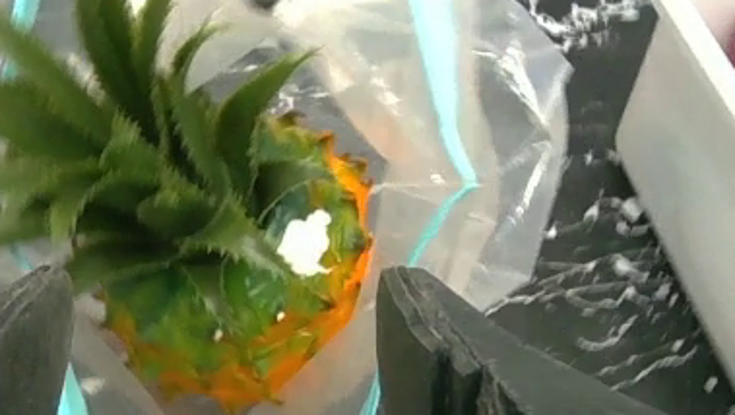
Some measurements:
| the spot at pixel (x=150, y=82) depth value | 20 cm. |
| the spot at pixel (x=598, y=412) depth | 8 cm. |
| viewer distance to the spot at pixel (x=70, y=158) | 19 cm. |
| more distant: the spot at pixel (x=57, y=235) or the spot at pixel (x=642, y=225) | The spot at pixel (x=642, y=225). |
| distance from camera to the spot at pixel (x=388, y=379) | 14 cm. |
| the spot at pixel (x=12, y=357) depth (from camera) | 11 cm. |
